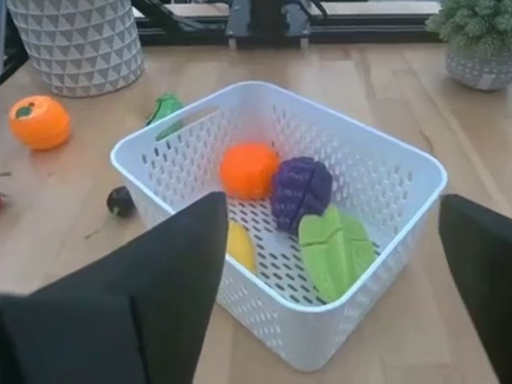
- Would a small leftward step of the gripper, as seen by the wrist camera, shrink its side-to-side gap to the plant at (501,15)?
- No
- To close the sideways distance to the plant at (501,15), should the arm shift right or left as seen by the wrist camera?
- Right
